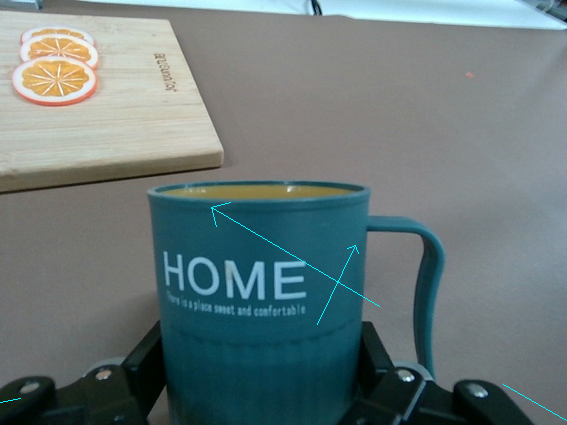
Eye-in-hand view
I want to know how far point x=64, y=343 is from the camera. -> 16.6 centimetres
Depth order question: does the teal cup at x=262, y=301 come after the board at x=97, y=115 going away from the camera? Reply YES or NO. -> NO
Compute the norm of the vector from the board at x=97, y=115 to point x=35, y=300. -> 14.7 centimetres
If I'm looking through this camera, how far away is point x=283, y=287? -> 9.6 centimetres
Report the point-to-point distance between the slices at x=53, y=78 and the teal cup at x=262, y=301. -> 28.2 centimetres
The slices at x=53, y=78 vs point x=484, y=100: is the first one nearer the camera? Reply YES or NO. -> YES
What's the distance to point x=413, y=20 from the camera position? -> 63.6 centimetres
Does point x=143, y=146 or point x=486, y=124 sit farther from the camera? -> point x=486, y=124
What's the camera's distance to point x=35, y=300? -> 17.7 centimetres
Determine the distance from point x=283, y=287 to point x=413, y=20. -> 70.6 centimetres
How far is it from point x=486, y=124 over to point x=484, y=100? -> 6.8 centimetres
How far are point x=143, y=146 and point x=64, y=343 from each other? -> 14.0 centimetres
